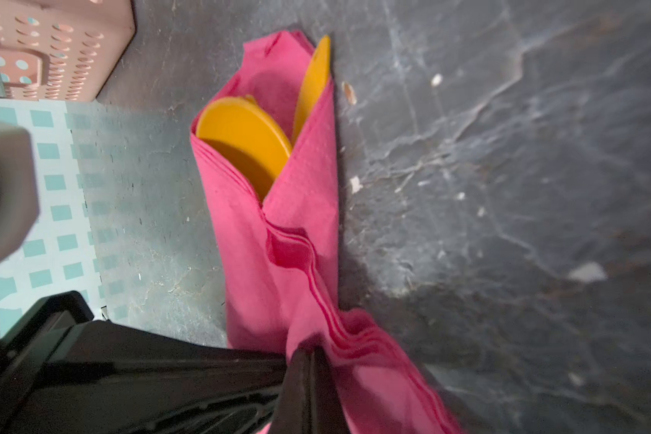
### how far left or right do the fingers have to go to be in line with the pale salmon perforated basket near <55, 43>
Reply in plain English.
I need to move sideways to line up with the pale salmon perforated basket near <55, 43>, and the move is 172 millimetres to the left.

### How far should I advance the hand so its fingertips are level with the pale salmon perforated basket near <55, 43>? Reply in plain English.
Along the gripper's pointing direction, the pale salmon perforated basket near <55, 43> lies ahead of the fingertips by 148 millimetres.

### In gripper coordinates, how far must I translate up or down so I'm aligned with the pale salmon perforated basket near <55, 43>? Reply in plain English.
In the end effector's frame, the vertical correction needed to align with the pale salmon perforated basket near <55, 43> is 109 millimetres up.

